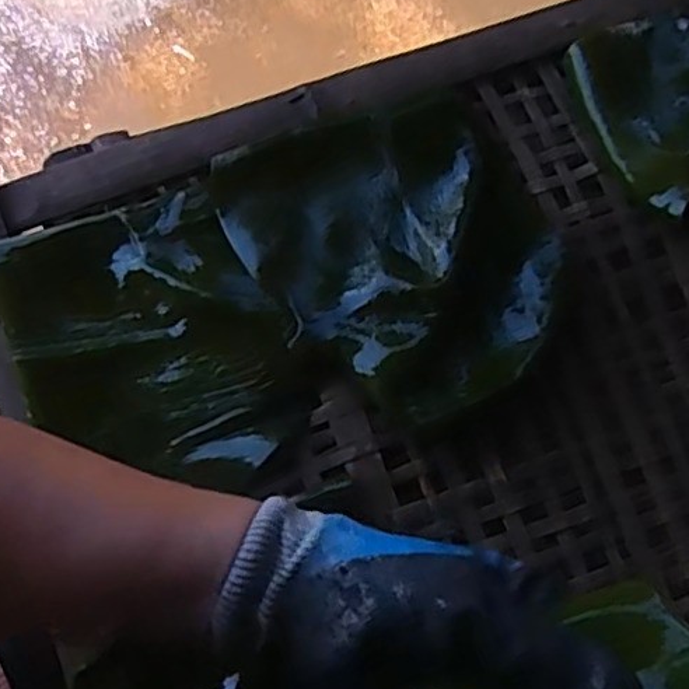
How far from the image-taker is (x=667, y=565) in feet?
1.569

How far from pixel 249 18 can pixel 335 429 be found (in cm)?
124.9

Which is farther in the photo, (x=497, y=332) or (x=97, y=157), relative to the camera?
(x=97, y=157)

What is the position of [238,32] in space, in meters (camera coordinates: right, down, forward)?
(-0.196, -0.576, 1.535)

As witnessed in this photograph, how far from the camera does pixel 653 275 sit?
510 mm

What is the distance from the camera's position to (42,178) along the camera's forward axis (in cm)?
52.9

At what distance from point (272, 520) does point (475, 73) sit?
35.2 cm

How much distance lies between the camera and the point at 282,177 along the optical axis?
20.10 inches

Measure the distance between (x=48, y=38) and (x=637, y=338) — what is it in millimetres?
1348

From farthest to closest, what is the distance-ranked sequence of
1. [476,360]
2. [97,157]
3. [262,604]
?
[97,157], [476,360], [262,604]

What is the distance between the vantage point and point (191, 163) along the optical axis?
522mm

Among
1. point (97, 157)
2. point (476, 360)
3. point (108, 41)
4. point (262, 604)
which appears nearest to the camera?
point (262, 604)

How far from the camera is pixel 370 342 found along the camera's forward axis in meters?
0.467

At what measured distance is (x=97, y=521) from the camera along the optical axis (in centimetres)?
31.6

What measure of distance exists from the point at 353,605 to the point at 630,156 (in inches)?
12.81

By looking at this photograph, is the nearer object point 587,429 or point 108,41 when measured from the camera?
point 587,429

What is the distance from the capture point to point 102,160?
52.6 cm

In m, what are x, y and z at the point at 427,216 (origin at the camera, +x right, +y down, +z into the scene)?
(0.050, -0.077, 0.499)

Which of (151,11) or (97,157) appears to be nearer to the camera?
(97,157)

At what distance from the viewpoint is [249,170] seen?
512 millimetres

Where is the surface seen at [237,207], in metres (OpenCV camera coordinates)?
(-0.064, -0.082, 0.496)

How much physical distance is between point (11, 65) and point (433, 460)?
4.340 ft

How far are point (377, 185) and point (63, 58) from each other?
1.189 meters
